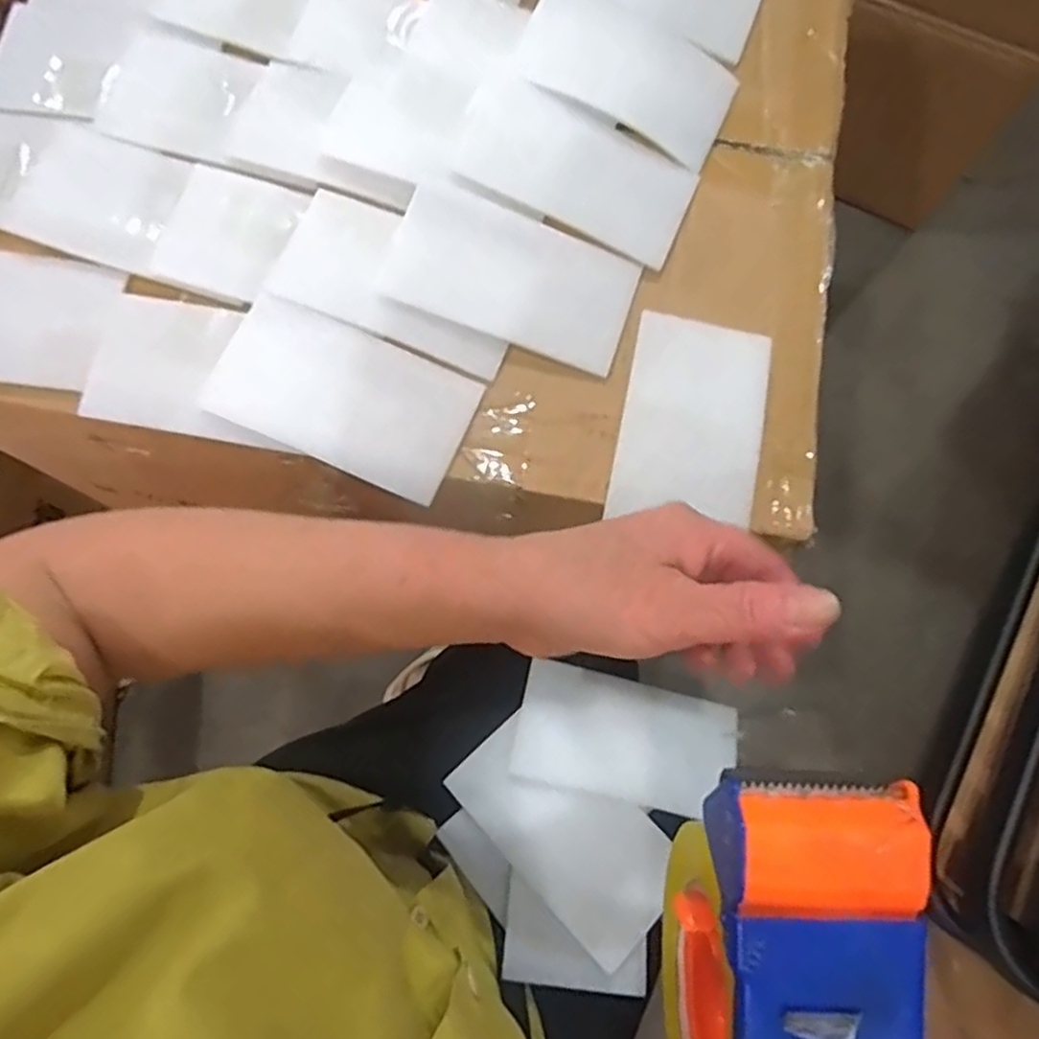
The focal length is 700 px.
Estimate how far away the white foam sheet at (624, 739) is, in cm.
45.2
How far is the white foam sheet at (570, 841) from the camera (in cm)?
43.0
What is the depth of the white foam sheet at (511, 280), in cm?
42.6
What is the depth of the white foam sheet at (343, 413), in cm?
40.1
